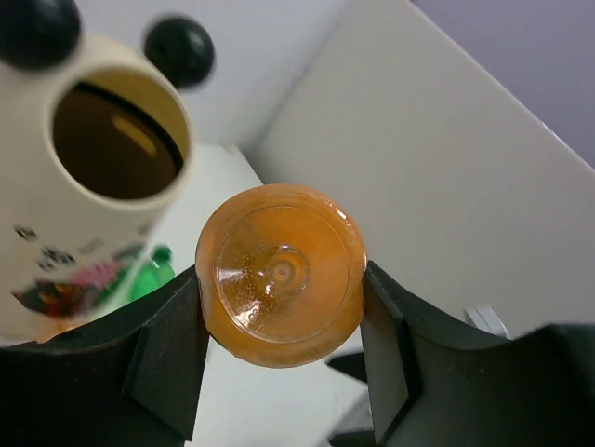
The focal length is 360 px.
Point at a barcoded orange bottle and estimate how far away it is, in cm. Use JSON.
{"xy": [282, 251], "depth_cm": 13.5}
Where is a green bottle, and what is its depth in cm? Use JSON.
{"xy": [155, 272], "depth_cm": 56.9}
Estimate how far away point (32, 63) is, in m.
0.264
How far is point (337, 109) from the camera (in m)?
0.905
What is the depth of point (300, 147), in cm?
98.8
